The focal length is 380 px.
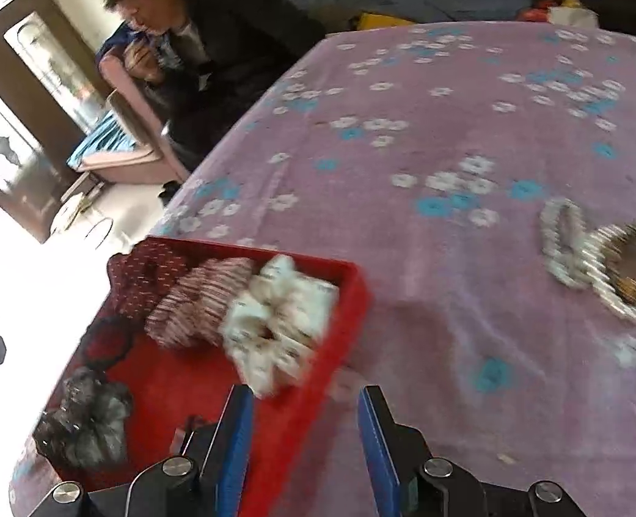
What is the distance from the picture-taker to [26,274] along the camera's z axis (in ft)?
8.458

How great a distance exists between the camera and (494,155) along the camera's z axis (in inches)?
11.80

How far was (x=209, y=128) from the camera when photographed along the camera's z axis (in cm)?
135.8

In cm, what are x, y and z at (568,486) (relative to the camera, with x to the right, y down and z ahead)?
(13.3, 11.3, 13.6)

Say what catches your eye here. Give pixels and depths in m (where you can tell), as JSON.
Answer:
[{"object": "dark clip", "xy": [187, 429]}, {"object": "white scrunchie", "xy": [279, 329], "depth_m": 0.228}, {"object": "red tray", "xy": [346, 298], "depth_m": 0.223}, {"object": "grey scrunchie", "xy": [87, 420], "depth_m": 0.234}]

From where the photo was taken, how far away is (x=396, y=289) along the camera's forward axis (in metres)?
0.253

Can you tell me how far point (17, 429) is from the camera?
1.480 meters

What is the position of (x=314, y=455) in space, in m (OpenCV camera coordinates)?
(-0.001, 0.116, 0.200)

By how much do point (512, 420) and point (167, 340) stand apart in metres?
0.240

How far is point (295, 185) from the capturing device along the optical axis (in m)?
0.369

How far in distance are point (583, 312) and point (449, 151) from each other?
0.620 feet

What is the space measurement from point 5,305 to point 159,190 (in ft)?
6.263

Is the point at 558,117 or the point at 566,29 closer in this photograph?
the point at 558,117

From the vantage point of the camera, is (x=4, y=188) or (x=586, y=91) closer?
(x=586, y=91)

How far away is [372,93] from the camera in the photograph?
436mm

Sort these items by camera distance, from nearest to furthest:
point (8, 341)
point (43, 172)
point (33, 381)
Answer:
point (33, 381)
point (8, 341)
point (43, 172)

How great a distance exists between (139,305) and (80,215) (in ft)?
9.429

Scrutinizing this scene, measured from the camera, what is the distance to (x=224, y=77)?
126.0cm
